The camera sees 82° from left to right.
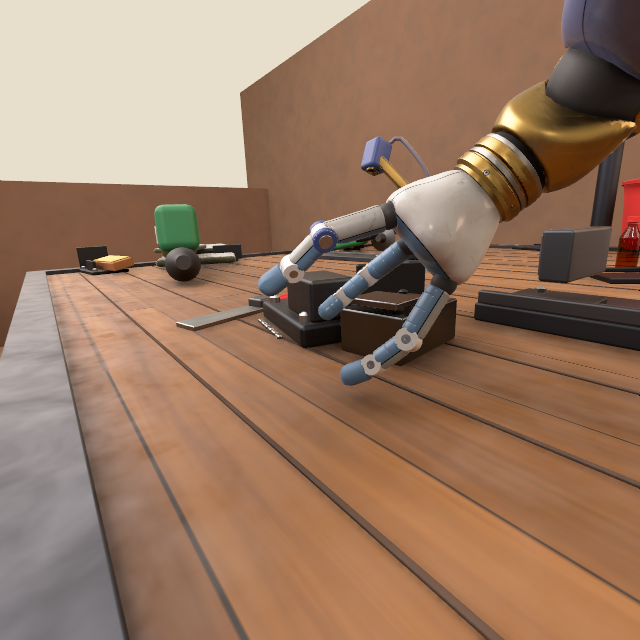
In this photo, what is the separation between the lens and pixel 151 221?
3792mm

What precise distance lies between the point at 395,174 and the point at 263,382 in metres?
0.214

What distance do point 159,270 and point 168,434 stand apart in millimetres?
1219

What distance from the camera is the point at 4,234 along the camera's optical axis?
3.127 m

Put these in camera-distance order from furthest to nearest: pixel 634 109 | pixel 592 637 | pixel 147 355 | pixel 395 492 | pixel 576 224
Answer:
pixel 576 224 → pixel 147 355 → pixel 634 109 → pixel 395 492 → pixel 592 637

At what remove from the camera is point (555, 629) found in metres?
0.127

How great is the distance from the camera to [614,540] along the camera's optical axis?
0.161 m

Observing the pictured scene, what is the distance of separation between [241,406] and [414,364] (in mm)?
176

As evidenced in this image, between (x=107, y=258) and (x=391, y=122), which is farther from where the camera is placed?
(x=391, y=122)

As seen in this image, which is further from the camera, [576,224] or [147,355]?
[576,224]

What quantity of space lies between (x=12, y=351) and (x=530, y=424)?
0.515 meters

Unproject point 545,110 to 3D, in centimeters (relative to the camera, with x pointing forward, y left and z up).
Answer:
(23.7, -14.6, 13.6)

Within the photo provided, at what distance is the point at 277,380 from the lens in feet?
1.121

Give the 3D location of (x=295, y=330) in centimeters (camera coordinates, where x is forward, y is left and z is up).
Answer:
(43.5, 2.9, -1.2)

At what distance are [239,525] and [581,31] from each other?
321 mm

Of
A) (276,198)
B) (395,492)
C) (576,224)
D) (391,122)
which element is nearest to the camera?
(395,492)

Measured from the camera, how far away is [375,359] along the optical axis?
28.4 centimetres

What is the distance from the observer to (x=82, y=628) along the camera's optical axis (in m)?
0.119

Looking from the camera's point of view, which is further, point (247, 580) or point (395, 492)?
point (395, 492)

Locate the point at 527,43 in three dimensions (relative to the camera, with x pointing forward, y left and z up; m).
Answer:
(2.041, -1.156, 1.541)

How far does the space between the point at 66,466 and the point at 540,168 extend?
0.341 m

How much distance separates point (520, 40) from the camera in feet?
6.775

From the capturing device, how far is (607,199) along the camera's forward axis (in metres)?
1.414
